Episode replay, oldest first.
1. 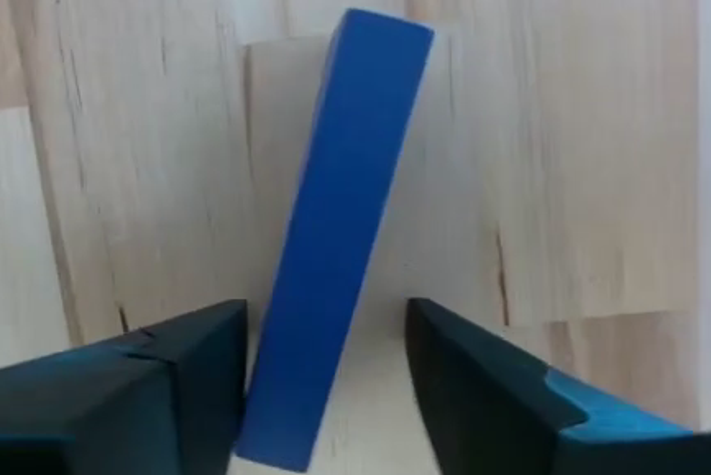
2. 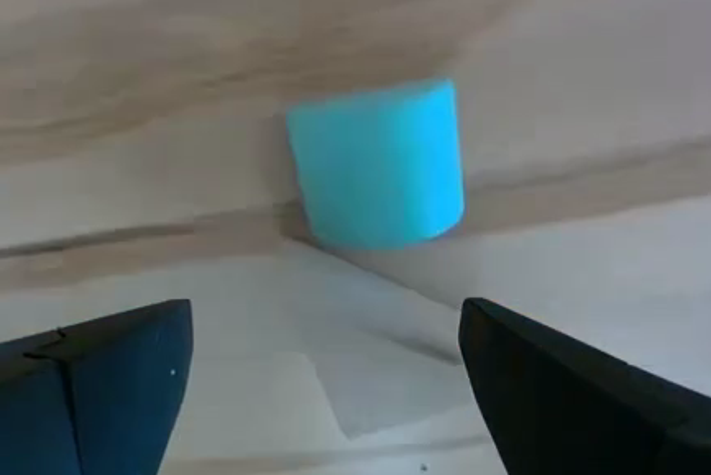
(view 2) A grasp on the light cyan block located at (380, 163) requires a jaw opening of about 3.6 cm.
